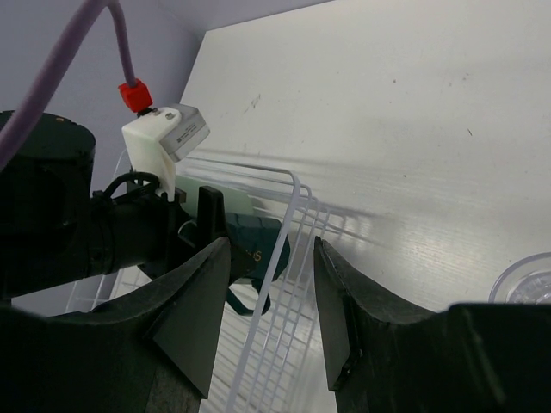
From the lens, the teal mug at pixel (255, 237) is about 36.3 centimetres away.
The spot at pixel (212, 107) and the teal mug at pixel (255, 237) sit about 38.6 centimetres from each other.
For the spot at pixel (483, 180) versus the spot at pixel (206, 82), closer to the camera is the spot at pixel (483, 180).
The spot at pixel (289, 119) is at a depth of 51.8 centimetres.
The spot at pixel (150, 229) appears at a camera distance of 26.9 centimetres.
